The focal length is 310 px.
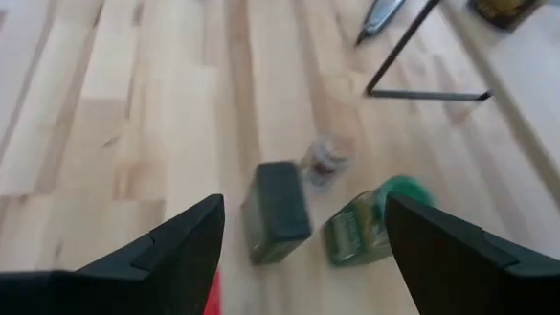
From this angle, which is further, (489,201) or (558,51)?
(489,201)

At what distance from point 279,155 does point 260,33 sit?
0.616 feet

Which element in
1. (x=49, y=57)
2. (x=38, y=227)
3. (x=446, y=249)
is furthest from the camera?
(x=49, y=57)

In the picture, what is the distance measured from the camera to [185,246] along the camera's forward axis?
7.1cm

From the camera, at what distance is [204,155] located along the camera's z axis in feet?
1.01

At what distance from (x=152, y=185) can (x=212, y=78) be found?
0.471 feet

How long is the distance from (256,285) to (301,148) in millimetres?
147

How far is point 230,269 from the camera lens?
0.26m

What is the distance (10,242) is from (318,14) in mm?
449

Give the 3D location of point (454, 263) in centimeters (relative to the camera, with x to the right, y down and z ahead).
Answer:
(4.0, 2.5, 7.2)

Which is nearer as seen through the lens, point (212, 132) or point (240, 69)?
point (212, 132)

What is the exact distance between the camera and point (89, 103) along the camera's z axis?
1.004 ft

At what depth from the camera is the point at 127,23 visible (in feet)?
1.21

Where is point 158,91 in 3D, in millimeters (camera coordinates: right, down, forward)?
(-130, -71, 332)

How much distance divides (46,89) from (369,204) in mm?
319

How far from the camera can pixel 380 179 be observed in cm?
34.6

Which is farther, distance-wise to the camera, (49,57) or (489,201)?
(489,201)

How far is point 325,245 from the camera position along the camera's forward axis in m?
0.29

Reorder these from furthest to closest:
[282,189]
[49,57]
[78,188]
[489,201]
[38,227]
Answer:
1. [489,201]
2. [49,57]
3. [78,188]
4. [38,227]
5. [282,189]

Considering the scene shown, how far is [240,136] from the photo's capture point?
0.33m

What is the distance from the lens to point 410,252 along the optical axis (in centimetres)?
9.1

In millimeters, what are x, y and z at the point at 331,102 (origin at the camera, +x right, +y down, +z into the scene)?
(63, -67, 385)

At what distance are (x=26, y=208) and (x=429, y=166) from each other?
1.324 ft
